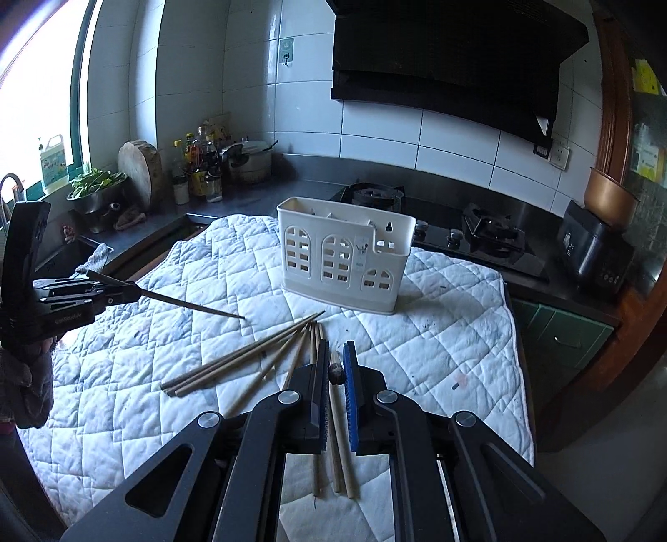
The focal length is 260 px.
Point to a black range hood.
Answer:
(450, 58)

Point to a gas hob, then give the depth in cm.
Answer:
(475,229), 70.6 cm

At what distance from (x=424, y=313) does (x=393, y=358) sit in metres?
0.11

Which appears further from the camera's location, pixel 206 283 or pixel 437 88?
pixel 437 88

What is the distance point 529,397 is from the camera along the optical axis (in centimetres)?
26.5

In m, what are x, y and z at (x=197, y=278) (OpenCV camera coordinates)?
(-0.258, -0.010, 0.443)

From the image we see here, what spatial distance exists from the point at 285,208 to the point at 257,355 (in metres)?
0.22

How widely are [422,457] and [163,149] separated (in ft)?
3.96

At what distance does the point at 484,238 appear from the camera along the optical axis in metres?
0.70

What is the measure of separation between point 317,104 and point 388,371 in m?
1.08

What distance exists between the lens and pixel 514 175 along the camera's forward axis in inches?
31.31

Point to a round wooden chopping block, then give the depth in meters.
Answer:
(140, 169), 0.656 meters

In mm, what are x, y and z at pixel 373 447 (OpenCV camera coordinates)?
(11, 45, 60)

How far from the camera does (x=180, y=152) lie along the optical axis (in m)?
0.87

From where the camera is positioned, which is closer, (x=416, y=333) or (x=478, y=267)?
(x=416, y=333)

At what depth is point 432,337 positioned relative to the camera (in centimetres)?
35.6

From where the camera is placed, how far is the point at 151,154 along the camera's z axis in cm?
64.1

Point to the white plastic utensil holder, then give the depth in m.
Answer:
[346,254], 0.351 m

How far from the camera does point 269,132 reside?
1.05 metres

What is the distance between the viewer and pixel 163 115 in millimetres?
720

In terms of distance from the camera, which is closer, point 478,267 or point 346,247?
point 346,247
